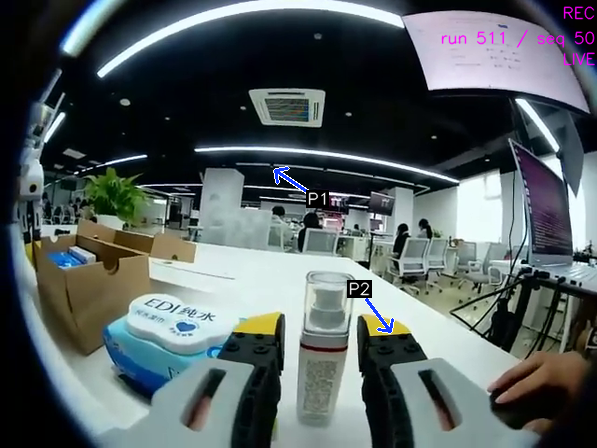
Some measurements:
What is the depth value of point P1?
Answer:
approx. 4.62m
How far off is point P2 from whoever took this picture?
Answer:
approx. 0.08m
